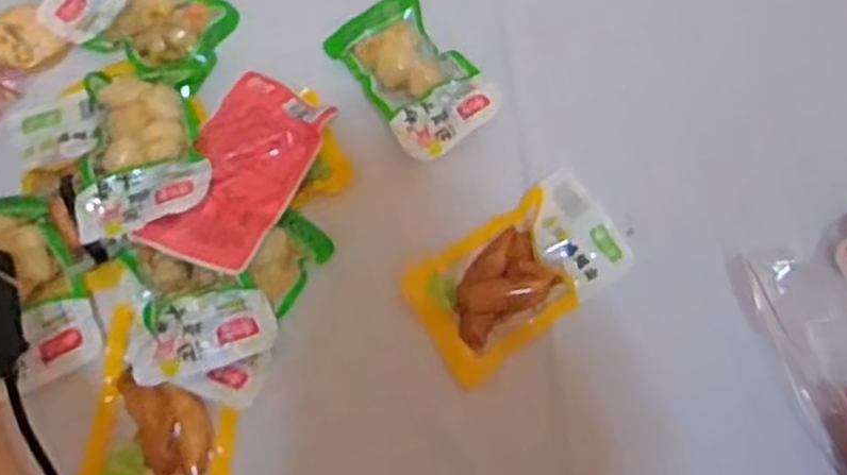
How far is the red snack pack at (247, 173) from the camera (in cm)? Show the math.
Opposite edges: (291, 89), (182, 261)
Actual span ≈ 12.8 cm
Apparent span = √((291 − 182)² + (261 − 89)²) = 204 px
Focal length ≈ 820 px
Distance = focal length × actual span ÷ apparent span = 820 × 12.8 ÷ 204 = 51.5 cm
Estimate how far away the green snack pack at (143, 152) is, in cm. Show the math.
Opposite edges: (128, 77), (128, 241)
Actual span ≈ 10.4 cm
Apparent span = 241 − 77 = 164 px
Distance = focal length × actual span ÷ apparent span = 820 × 10.4 ÷ 164 = 52.0 cm
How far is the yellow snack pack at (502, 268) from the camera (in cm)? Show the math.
Opposite edges: (427, 336), (609, 217)
Actual span ≈ 13.8 cm
Apparent span = √((609 − 427)² + (336 − 217)²) = 217 px
Distance = focal length × actual span ÷ apparent span = 820 × 13.8 ÷ 217 = 52.1 cm
